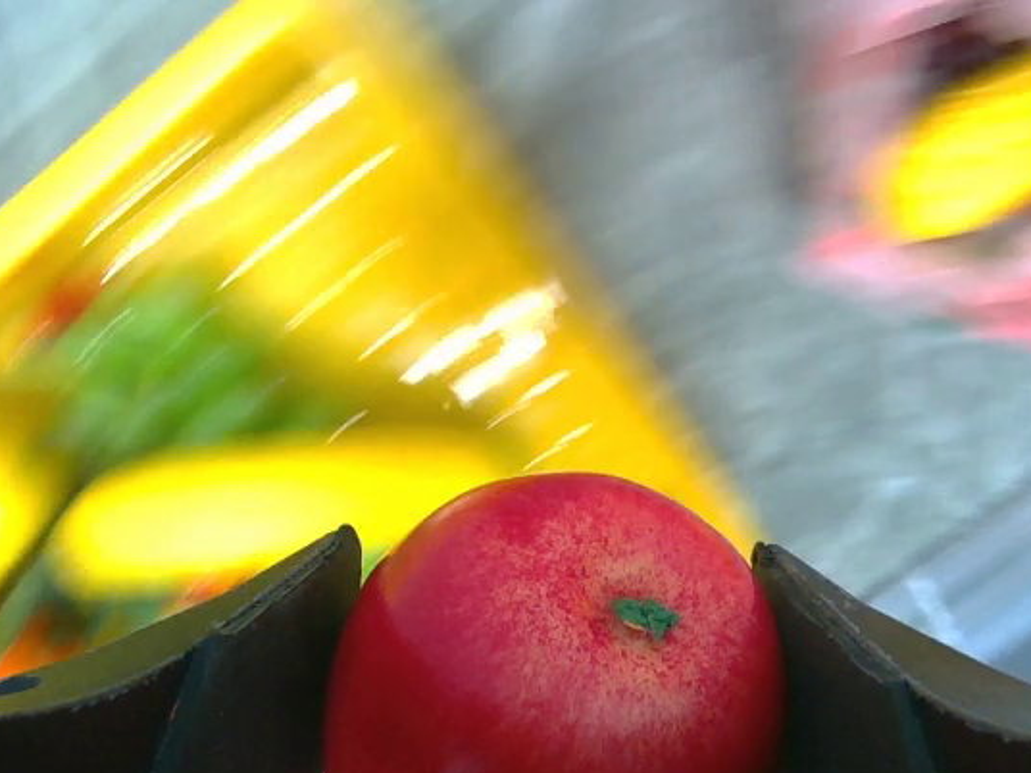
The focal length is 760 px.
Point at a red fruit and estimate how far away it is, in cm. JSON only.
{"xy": [547, 760], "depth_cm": 9.2}
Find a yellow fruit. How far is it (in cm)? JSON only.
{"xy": [172, 520], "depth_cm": 22.7}
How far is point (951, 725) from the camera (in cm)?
7.1
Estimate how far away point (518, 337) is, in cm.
29.2
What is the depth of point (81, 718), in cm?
6.8
